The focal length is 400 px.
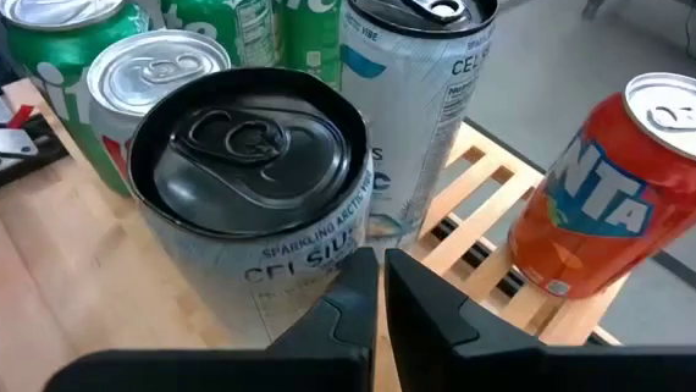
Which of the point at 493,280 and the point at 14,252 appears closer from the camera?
the point at 493,280

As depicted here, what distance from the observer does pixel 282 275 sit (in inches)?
3.85

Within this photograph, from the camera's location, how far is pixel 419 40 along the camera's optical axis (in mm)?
125

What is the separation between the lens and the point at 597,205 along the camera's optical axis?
0.176 metres

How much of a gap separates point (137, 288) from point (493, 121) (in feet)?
5.660

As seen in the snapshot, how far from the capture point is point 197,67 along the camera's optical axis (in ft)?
0.531

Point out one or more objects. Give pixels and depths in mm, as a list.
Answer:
- orange Fanta can (608, 193): 169 mm
- black-topped can (292, 271): 97 mm

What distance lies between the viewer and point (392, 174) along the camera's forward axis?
175 mm

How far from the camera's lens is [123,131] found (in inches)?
5.80

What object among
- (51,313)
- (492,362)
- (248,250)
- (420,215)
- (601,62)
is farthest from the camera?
(601,62)

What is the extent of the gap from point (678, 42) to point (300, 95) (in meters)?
3.056

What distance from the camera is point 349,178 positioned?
0.099 m

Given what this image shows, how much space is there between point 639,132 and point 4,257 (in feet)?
1.804

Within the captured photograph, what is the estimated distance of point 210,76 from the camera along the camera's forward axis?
4.20 inches

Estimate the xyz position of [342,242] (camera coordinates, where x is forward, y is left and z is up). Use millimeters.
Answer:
(100, 1, -12)

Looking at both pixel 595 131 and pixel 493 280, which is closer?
pixel 595 131

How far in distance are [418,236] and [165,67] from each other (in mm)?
163

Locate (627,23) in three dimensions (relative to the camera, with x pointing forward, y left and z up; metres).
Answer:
(2.400, -1.705, 1.051)
